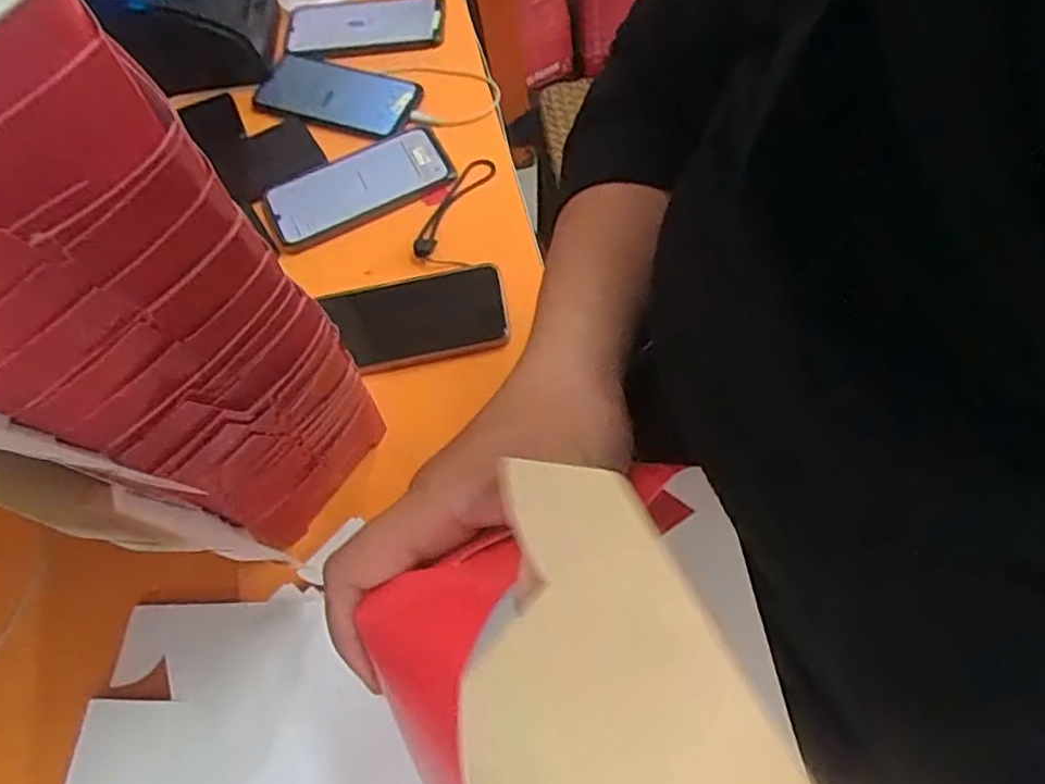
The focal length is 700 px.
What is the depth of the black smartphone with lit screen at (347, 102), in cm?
71.7
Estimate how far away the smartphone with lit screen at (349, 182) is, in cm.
65.9
